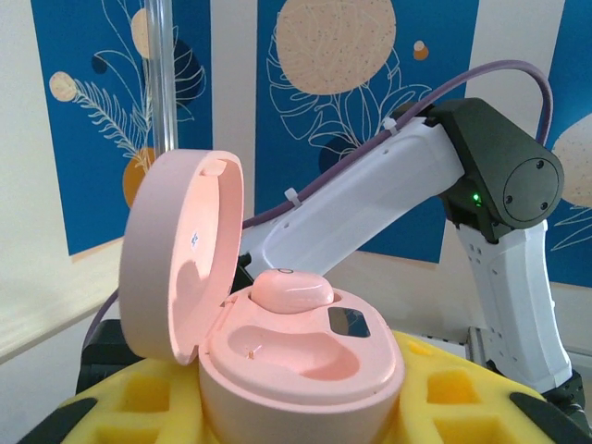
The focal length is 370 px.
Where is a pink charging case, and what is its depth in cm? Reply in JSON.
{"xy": [315, 375], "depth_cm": 7.4}
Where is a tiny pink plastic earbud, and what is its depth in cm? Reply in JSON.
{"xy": [284, 291], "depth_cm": 9.3}
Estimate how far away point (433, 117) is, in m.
0.27
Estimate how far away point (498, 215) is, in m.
0.28
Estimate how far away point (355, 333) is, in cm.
8.2
